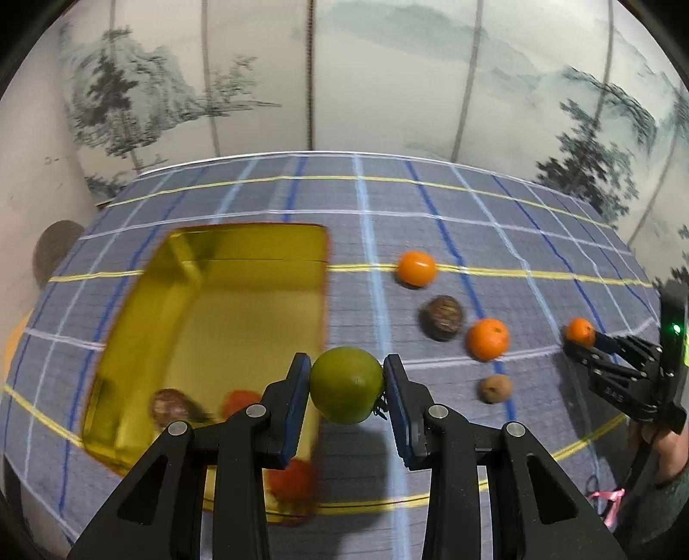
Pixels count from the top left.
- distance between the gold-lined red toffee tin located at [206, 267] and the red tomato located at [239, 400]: 170 mm
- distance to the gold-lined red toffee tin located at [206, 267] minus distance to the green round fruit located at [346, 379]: 160 mm
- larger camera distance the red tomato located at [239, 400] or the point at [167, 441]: The red tomato located at [239, 400]
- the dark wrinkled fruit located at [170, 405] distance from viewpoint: 143 mm
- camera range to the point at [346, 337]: 220 mm
